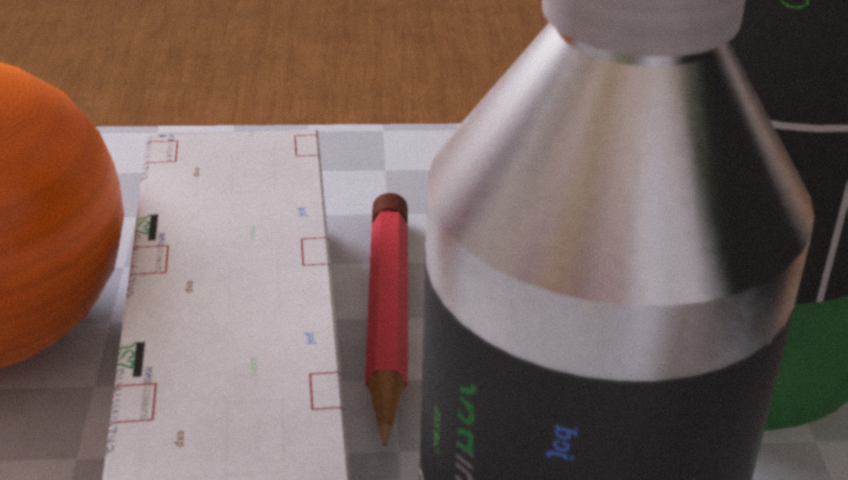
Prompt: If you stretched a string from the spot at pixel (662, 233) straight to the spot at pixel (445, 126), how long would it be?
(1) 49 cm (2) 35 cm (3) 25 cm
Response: 3

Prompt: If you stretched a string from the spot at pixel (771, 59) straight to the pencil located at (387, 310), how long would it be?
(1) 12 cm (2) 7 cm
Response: 1

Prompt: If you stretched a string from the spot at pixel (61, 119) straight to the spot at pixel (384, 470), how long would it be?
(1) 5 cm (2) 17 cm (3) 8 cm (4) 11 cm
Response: 4

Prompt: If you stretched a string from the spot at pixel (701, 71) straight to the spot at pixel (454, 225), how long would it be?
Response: 4 cm.

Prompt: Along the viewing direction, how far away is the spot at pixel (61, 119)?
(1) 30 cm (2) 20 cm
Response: 1

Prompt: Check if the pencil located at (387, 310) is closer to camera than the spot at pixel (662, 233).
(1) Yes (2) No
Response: 2

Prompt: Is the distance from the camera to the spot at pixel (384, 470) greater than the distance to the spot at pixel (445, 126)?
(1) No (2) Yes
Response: 1

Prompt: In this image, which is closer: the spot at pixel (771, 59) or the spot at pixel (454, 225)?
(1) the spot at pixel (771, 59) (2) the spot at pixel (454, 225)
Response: 2

